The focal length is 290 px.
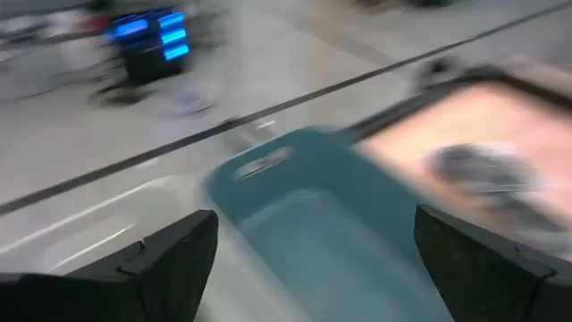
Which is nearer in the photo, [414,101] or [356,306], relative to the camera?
[356,306]

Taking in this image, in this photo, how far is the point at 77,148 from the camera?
1.506 metres

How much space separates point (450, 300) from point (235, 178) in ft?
0.614

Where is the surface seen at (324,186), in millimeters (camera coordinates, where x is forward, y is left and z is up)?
(305, -38, -24)

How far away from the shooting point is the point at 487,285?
0.234ft

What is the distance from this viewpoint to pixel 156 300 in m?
0.066

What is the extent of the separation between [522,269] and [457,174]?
0.301 m

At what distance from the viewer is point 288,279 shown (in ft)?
0.797

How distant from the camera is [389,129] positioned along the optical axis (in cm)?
41.7

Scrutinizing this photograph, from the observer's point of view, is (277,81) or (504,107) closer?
(504,107)

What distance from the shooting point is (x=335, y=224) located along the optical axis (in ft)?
0.943

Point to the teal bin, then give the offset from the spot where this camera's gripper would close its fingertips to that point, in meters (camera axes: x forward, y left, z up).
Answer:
[312, 206], offset (0.192, -0.015, -0.025)

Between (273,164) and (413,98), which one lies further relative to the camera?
(413,98)

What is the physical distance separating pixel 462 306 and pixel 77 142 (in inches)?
74.13

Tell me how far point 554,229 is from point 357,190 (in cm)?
19.8

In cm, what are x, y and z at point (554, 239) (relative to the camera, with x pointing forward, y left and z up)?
(27.1, -25.2, -7.1)

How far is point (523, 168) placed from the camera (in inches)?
12.71

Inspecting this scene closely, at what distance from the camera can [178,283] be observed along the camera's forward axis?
7.5cm
